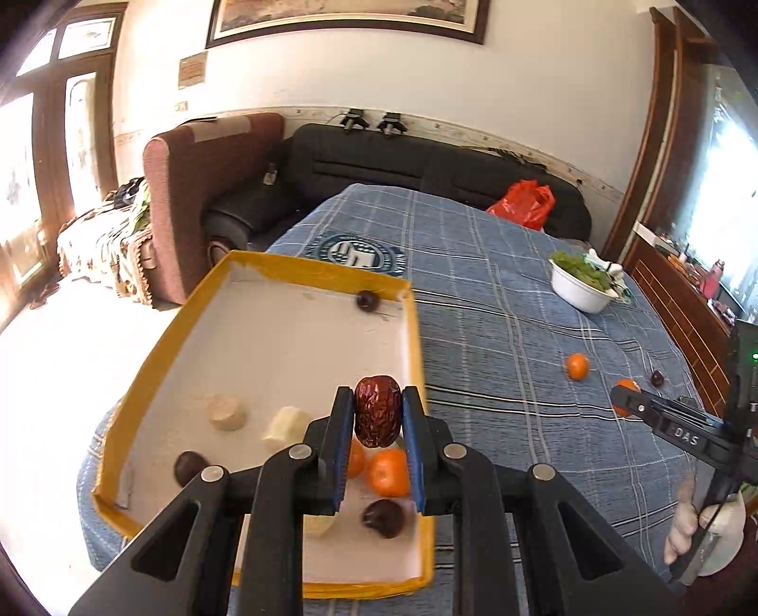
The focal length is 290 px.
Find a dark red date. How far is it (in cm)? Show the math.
Position in the image: (377, 394)
Edge pixels: (378, 375), (378, 446)
Apparent span = 446 - 375 = 71 px
True span ~ 2.8 cm
Distance from the camera = focal length * true span / apparent span = 290 * 2.8 / 71 = 11.4 cm
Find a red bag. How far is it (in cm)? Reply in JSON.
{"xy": [527, 204], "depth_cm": 103.3}
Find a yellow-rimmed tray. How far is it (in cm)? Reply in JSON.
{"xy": [272, 330], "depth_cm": 29.3}
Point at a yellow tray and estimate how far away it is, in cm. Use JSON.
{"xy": [238, 266], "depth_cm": 32.7}
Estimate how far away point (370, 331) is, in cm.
32.3
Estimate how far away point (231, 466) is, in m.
0.179
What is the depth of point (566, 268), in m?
0.430
